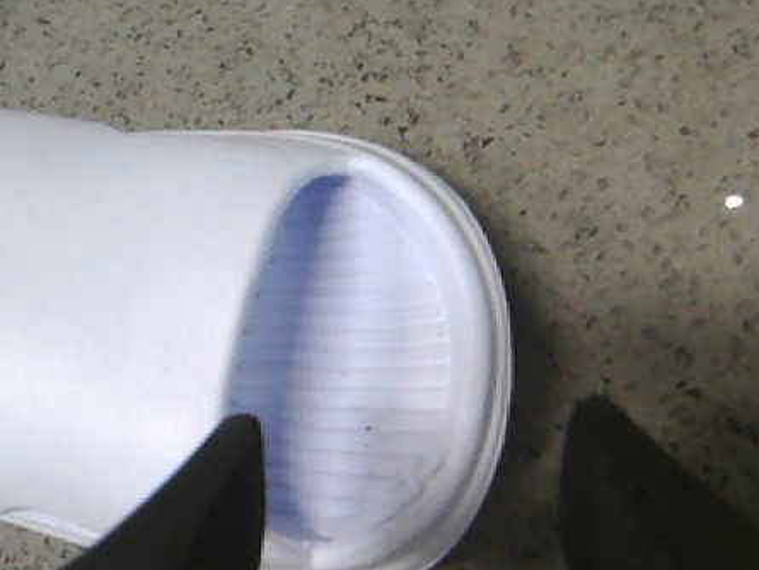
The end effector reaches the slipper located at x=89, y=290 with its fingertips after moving 63 millimetres to the left, 4 millimetres up and 52 millimetres forward.
